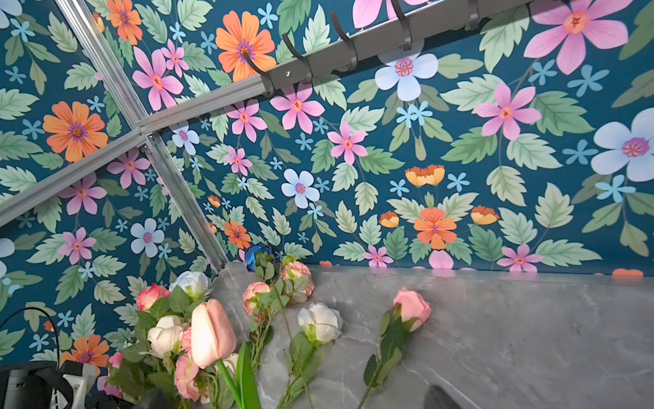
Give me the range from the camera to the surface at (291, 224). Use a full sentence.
The image puts the surface at (291, 224) at a depth of 742 millimetres.
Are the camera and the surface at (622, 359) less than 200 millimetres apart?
nope
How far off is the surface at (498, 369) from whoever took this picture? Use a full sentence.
The distance between the camera and the surface at (498, 369) comes out to 459 millimetres.
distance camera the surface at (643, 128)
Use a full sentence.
Relative to the camera, the surface at (643, 128) sits at a depth of 428 millimetres.
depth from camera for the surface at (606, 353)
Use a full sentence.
The image puts the surface at (606, 353) at a depth of 441 millimetres.
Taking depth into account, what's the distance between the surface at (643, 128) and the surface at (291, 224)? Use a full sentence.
The real-world distance between the surface at (643, 128) and the surface at (291, 224) is approximately 554 millimetres.
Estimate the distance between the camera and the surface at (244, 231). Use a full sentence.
The camera sees the surface at (244, 231) at a depth of 825 millimetres.
